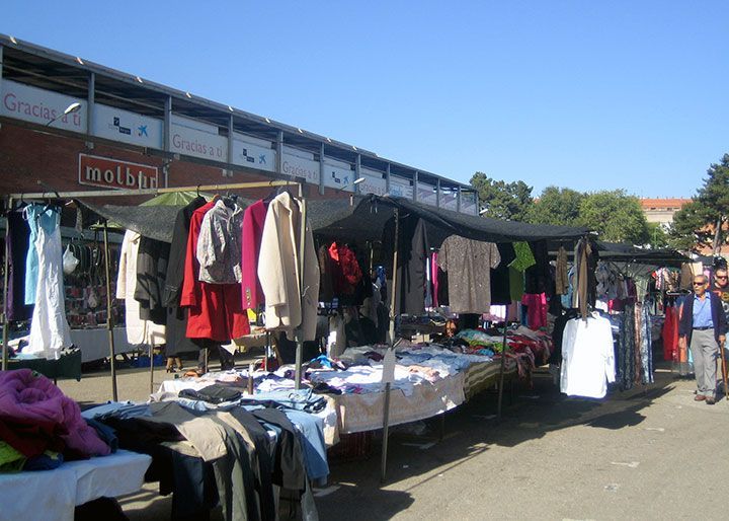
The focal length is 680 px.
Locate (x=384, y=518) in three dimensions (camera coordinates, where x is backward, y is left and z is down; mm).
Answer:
(-5145, -150, 1952)

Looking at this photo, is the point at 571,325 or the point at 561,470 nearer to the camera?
the point at 561,470

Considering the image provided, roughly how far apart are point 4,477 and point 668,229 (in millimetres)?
66429

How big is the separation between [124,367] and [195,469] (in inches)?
456

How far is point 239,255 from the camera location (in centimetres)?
563

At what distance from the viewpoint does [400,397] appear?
6465mm

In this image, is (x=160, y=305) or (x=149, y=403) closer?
(x=149, y=403)

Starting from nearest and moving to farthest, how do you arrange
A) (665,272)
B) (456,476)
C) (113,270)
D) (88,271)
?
(456,476) < (88,271) < (113,270) < (665,272)

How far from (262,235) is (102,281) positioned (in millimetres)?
9700

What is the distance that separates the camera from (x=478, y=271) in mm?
8516

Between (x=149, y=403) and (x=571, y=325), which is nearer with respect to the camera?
(x=149, y=403)

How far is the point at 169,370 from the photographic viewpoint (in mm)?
13133

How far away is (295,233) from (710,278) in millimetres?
11358

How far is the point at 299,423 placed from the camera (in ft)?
15.4

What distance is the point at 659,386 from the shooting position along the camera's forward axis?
12.1m

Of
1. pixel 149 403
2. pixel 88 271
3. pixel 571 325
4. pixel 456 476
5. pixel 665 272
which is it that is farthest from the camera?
pixel 665 272

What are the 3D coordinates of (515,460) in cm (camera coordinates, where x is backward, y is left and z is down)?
(-691, -154, 203)

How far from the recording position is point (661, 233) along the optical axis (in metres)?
59.9

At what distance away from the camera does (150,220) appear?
6441mm

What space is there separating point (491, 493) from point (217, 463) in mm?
2867

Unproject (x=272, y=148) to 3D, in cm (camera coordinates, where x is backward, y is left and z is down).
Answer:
(-3016, 407, -497)

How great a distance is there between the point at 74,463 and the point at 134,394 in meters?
7.66

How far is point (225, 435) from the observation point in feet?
12.8
